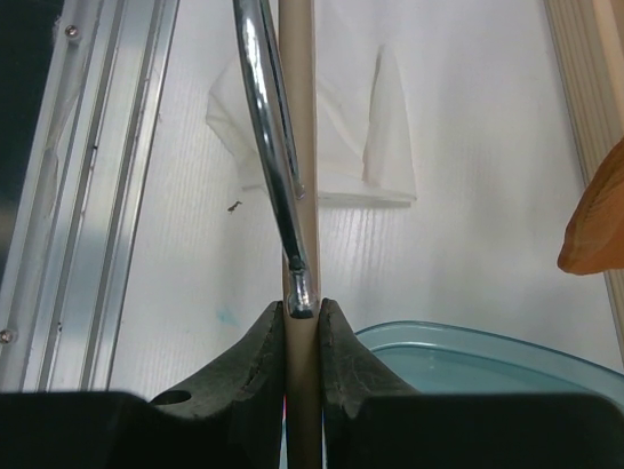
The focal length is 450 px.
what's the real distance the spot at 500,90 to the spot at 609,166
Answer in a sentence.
It's about 21.6cm.

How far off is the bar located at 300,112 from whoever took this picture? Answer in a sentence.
It's 12.9cm away.

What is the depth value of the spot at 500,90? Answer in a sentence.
The spot at 500,90 sits about 38.4cm away.

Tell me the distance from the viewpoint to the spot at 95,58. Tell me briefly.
Looks like 36.9cm.

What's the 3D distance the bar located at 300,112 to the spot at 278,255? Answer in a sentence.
It's about 22.9cm.

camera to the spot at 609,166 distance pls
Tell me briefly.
19.1cm, roughly.

